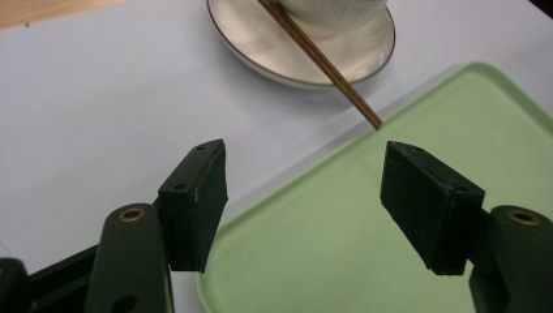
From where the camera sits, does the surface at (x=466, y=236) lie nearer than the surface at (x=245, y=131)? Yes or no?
Yes.

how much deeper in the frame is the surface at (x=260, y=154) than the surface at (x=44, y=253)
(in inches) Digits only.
2

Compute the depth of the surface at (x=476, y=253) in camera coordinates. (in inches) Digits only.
3

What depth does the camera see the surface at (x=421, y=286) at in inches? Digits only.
8

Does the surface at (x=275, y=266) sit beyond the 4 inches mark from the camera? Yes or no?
Yes.

